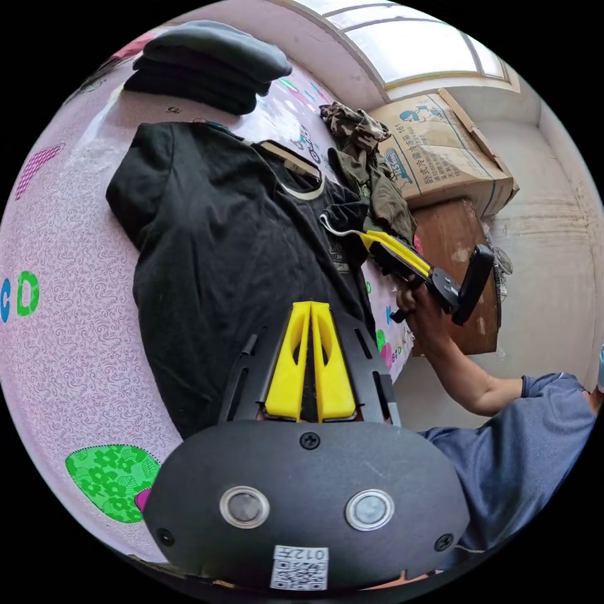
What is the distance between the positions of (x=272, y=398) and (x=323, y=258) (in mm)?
328

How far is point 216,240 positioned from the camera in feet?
0.63

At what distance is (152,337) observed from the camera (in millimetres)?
126

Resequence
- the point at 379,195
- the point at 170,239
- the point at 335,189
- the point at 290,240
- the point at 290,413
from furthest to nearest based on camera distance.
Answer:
1. the point at 379,195
2. the point at 335,189
3. the point at 290,240
4. the point at 170,239
5. the point at 290,413

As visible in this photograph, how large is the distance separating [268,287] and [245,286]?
39 mm

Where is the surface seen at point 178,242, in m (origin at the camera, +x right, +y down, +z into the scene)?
(-0.127, -0.065, 0.143)

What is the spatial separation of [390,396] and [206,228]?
0.23 m

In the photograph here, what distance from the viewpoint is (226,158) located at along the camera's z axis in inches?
7.51

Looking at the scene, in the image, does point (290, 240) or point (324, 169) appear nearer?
point (290, 240)

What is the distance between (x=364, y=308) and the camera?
0.49 meters

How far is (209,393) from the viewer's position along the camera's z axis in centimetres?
16.7

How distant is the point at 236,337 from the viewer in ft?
0.69

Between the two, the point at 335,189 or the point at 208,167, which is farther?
the point at 335,189

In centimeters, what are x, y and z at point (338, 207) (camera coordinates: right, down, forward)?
(8.1, -25.0, 40.1)

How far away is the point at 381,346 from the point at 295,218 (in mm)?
533

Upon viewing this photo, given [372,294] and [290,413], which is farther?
[372,294]

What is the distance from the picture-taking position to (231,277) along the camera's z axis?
8.36 inches

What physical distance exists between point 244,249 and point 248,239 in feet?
0.06

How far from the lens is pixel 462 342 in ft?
3.16

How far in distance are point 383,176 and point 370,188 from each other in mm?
103

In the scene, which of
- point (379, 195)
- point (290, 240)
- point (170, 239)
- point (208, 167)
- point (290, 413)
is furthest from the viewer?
point (379, 195)

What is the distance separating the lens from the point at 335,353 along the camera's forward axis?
0.09 m

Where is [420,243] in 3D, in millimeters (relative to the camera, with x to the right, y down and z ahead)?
(829, -464, 1072)
